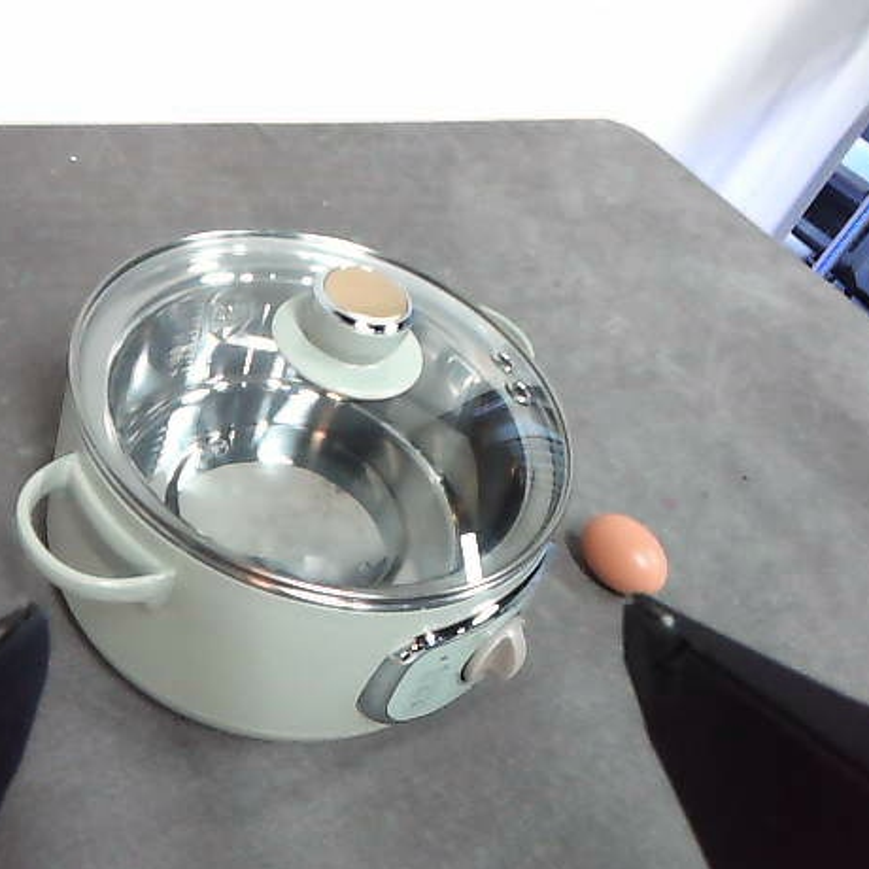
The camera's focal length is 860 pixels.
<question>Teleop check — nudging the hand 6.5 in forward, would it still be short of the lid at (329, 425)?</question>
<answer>Yep.</answer>
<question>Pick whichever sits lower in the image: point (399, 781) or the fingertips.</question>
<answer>Point (399, 781).</answer>
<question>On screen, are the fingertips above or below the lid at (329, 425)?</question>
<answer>Below.</answer>
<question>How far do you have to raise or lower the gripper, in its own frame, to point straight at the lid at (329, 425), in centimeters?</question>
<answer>Down by 9.3 cm.</answer>
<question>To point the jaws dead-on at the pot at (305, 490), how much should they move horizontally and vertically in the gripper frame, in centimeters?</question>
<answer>Left by 1.9 cm and down by 12.7 cm.</answer>
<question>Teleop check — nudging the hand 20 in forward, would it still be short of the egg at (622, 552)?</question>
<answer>Nope.</answer>
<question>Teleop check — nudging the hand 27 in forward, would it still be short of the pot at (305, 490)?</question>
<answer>Nope.</answer>
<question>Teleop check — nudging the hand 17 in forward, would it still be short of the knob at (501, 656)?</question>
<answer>Nope.</answer>
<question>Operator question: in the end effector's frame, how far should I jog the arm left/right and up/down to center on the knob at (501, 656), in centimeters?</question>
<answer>Right by 7.3 cm and down by 14.6 cm.</answer>
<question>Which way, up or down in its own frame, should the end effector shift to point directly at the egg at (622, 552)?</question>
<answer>Down.</answer>
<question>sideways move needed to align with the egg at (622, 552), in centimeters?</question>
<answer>Right by 17.8 cm.</answer>
